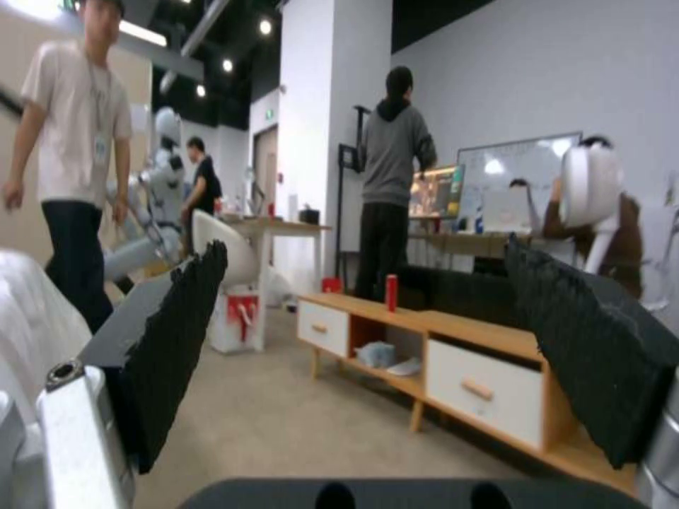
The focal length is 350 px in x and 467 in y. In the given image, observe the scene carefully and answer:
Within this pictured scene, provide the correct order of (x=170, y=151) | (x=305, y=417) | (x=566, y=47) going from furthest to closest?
1. (x=566, y=47)
2. (x=170, y=151)
3. (x=305, y=417)

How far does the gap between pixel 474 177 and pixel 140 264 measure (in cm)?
379.3

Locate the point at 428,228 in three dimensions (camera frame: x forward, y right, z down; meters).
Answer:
(3.024, 0.755, -0.131)

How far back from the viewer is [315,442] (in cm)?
138.3

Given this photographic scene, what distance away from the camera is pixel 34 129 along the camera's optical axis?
159.9 centimetres

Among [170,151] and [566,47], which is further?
[566,47]

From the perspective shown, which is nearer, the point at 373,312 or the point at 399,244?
the point at 373,312

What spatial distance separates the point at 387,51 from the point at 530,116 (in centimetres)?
188.2

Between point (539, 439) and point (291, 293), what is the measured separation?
3185mm

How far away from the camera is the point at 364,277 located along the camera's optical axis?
245.3cm

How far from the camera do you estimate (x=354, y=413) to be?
1.640 meters

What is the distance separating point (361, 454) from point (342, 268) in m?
2.567

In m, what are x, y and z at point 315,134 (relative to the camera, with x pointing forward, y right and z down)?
(4.081, -0.319, -1.011)

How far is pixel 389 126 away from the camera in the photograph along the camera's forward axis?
2.426 metres

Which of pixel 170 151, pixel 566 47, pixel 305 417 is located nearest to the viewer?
pixel 305 417

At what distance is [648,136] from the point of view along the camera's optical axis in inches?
124.38

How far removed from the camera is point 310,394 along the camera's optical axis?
5.927 ft

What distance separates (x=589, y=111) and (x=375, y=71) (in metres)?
2.390

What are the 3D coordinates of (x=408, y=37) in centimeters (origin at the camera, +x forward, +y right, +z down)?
(534.6, 102.7, -245.6)

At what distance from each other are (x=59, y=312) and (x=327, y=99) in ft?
10.368

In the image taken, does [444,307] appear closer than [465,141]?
Yes

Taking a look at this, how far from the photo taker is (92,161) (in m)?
1.722

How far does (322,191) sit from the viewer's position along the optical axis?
3.887m
